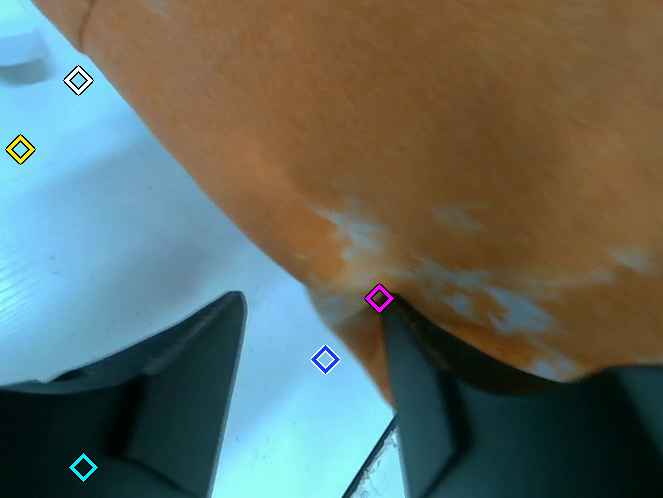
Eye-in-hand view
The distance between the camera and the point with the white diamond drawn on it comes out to 0.245 metres.
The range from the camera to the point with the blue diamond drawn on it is 0.337 metres.
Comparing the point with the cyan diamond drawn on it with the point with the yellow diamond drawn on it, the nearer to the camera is the point with the cyan diamond drawn on it.
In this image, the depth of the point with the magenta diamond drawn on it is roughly 0.142 metres.
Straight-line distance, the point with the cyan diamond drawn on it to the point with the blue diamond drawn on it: 0.287 metres.
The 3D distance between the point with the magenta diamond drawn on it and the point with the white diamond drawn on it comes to 0.234 metres.
